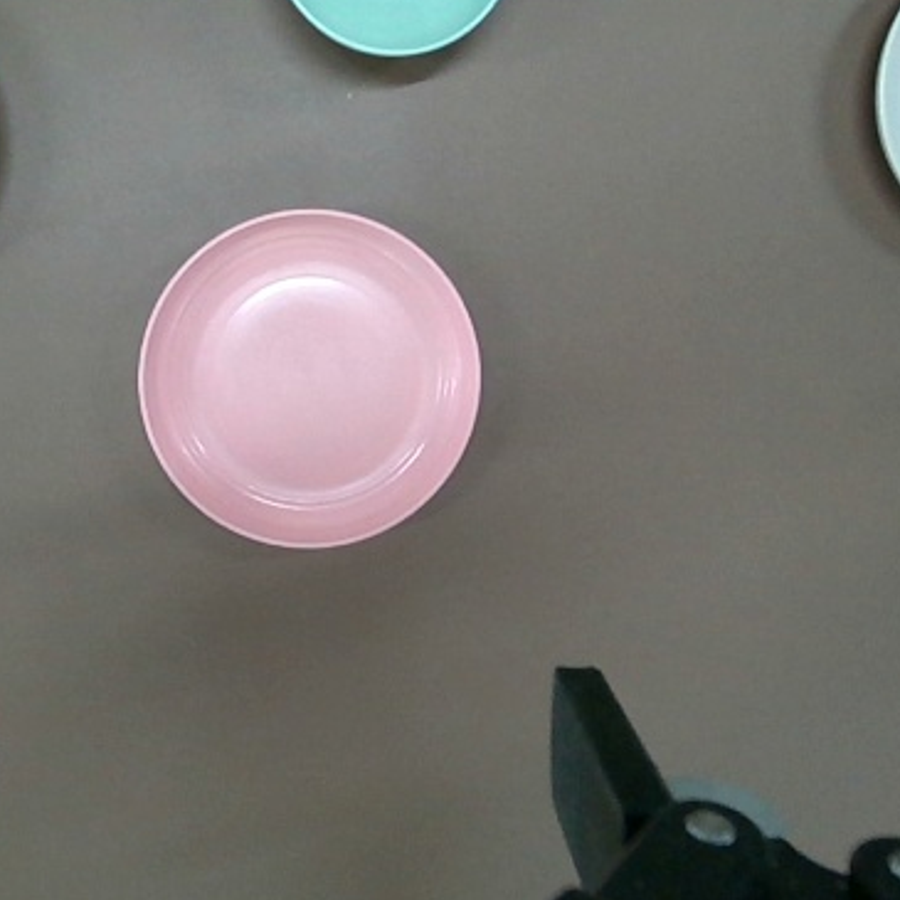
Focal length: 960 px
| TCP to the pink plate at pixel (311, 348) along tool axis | 41 centimetres |
